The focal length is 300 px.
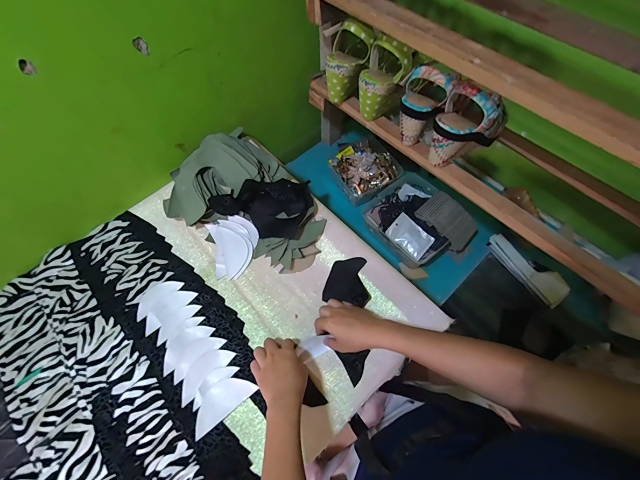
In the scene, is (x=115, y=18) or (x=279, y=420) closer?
(x=279, y=420)

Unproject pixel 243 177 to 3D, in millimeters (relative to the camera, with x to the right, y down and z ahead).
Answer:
(-161, -131, 639)

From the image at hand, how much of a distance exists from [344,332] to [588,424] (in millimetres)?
283

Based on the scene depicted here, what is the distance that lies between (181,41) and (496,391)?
0.697m

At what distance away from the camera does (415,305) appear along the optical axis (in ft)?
1.826

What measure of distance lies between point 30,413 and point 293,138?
808 mm

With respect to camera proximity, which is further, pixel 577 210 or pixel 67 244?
pixel 577 210

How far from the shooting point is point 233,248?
0.617 meters

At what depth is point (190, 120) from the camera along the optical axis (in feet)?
2.041

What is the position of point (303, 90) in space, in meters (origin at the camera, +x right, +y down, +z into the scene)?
(-0.044, -0.396, 0.801)

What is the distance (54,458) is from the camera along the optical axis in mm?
452

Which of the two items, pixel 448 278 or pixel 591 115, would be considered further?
pixel 448 278

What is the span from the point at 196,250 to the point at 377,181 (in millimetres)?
461

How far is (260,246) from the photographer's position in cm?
62.0

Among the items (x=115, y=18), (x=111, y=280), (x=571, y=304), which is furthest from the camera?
(x=571, y=304)

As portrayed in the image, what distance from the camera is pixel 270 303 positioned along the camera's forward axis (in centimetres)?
57.7

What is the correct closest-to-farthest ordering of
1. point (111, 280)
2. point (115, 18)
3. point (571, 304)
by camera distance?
point (115, 18) < point (111, 280) < point (571, 304)

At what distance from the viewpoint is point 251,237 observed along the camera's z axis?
62.7 cm

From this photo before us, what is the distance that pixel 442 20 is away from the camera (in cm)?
70.6

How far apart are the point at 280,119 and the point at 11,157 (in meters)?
0.554

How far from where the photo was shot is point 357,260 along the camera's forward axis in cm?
59.7

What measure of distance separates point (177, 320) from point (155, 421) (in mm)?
158

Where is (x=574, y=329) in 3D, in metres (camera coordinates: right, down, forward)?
(0.600, 0.211, 0.715)
